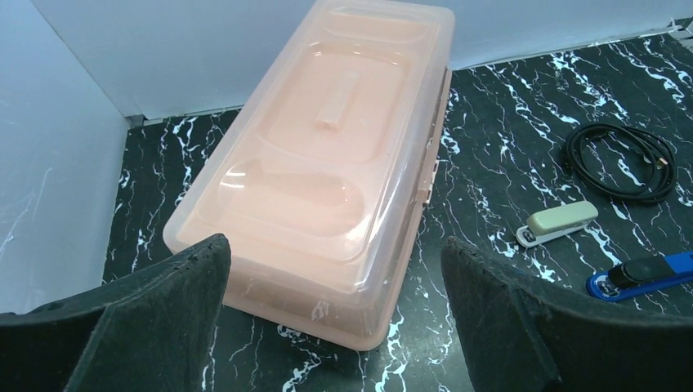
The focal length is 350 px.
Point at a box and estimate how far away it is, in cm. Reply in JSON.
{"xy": [311, 187], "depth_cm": 30.7}
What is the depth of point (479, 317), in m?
0.11
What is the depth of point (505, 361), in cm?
9.3
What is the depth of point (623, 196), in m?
0.51
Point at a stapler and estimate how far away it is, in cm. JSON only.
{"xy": [554, 222], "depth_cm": 45.1}
